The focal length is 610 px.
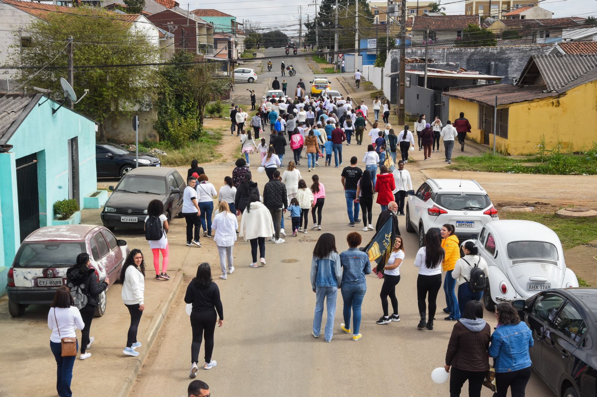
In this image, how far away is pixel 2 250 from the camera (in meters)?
11.9

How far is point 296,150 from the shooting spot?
953 inches

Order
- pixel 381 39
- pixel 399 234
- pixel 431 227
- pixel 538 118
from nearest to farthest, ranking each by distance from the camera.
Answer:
pixel 399 234, pixel 431 227, pixel 538 118, pixel 381 39

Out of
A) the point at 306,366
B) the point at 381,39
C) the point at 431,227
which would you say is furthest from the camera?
the point at 381,39

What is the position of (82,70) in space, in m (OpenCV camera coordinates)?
(-9.80, -5.81, 27.58)

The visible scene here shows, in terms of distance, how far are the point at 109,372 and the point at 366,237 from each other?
8796 millimetres

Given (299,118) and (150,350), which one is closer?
(150,350)

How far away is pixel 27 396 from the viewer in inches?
297

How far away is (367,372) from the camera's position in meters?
8.32

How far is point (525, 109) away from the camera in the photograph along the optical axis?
27219 mm

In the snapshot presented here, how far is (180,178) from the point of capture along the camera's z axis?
18484 millimetres

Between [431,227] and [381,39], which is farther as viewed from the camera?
[381,39]

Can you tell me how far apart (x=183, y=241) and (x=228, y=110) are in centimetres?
3041

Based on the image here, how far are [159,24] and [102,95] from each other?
4076 centimetres

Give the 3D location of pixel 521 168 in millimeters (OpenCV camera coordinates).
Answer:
(9170, -1251, 25016)

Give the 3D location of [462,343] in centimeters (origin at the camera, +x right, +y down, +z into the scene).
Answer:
(180, 160, 666)

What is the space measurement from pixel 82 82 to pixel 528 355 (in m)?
26.1

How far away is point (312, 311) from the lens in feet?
35.4

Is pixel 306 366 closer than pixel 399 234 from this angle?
Yes

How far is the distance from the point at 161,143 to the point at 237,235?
52.4 feet

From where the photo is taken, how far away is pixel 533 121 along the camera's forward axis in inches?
1077

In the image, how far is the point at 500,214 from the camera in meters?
18.0

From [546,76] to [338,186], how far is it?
1347 cm
